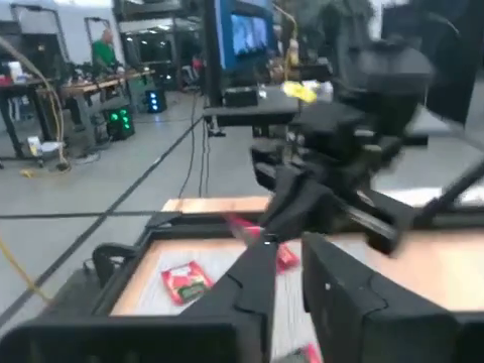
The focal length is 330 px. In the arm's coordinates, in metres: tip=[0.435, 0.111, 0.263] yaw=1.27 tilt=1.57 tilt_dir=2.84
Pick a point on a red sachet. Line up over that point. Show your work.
Red sachet: at (186, 280)
Going straight down, the gripper lands: below the image
Offset right in the image: about -0.142 m
Offset up in the image: about 0.325 m
Image right, in the arm's axes = (cos(yaw), sin(yaw)) = (cos(1.27), sin(1.27)) = (0.296, 0.955)
Image up, in the arm's axes = (-sin(yaw), cos(yaw)) = (-0.955, 0.296)
Move = offset right * image right + offset up * image up = -0.142 * (0.296, 0.955) + 0.325 * (-0.955, 0.296) = (-0.352, -0.039) m
Goal = tip + move = (0.435, 0.111) + (-0.352, -0.039) = (0.083, 0.072) m
Length of the move = sqrt((-0.352)^2 + (-0.039)^2) = 0.354 m
Lined up to begin with (within 0.02 m)? 0.354 >= 0.02, so no
